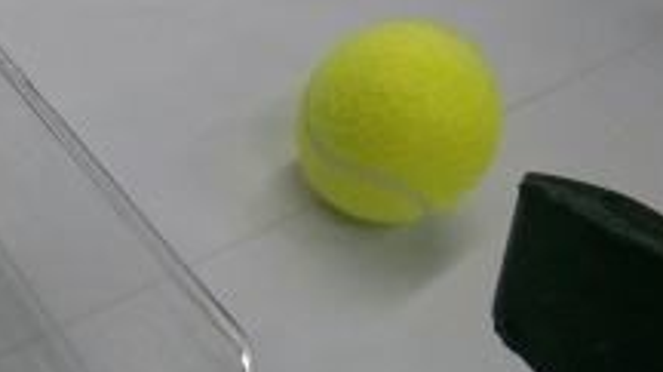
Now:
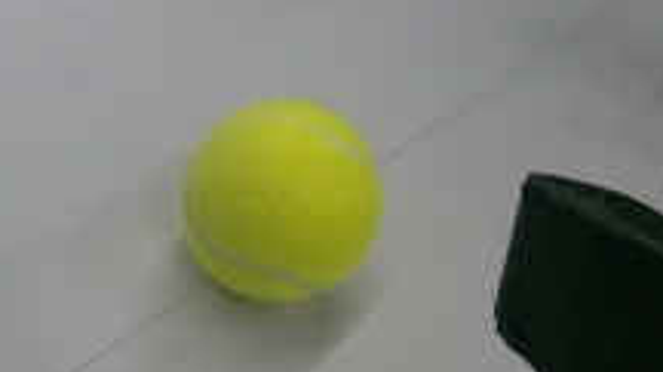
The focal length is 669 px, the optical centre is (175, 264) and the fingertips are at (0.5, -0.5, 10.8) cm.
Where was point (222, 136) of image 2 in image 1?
[347, 49]
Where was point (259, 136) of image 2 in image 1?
[387, 46]
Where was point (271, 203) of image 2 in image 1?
[396, 107]
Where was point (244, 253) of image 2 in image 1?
[362, 160]
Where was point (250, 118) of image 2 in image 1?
[377, 32]
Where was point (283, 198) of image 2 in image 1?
[409, 103]
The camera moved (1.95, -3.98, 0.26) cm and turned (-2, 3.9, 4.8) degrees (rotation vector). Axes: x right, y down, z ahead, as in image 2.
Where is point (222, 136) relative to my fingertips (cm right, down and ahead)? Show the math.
In image 1: (347, 49)
Lens distortion: small
With the camera's turn undone = (347, 49) rotated by (2, -3.9, -4.8) degrees = (282, 14)
Disparity in y = 14 - 136 = -122 px
Pixels from centre = 14 - 264 = -250 px
Depth = (focal length * move down - pixels from centre * move ahead) / disparity = (669 * (-3.98) - (-250) * 0.26) / (-122) = (-2662.62 - (-65)) / (-122) = -2597.62 / (-122) = 21.3 cm
Right of the camera = (x - centre x) * depth / focal length = (222 - 175) * 21.3 / 669 = 1.5 cm
Down from the camera = (y - centre y) * depth / focal length = (136 - 264) * 21.3 / 669 = -4.1 cm
Offset = (right, down, depth) - fingertips = (1.5, -4.1, 21.3) - (0.5, -0.5, 10.8) = (1.0, -3.6, 10.5) cm
Would closing now pinch that exact spot? no
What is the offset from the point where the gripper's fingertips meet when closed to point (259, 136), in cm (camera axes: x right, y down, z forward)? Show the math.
In image 1: (387, 46)
Lens distortion: small
With the camera's turn undone = (387, 46) rotated by (2, -3.9, -4.8) degrees = (321, 9)
Disparity in y = 9 - 136 = -127 px
Pixels from centre = 9 - 264 = -255 px
Depth = (focal length * move down - pixels from centre * move ahead) / disparity = (669 * (-3.98) - (-255) * 0.26) / (-127) = (-2662.62 - (-66.3)) / (-127) = -2596.32 / (-127) = 20.4 cm
Right of the camera = (x - centre x) * depth / focal length = (259 - 175) * 20.4 / 669 = 2.6 cm
Down from the camera = (y - centre y) * depth / focal length = (136 - 264) * 20.4 / 669 = -3.9 cm
Offset = (right, down, depth) - fingertips = (2.6, -3.9, 20.4) - (0.5, -0.5, 10.8) = (2.1, -3.4, 9.6) cm
Would closing now pinch that exact spot? no
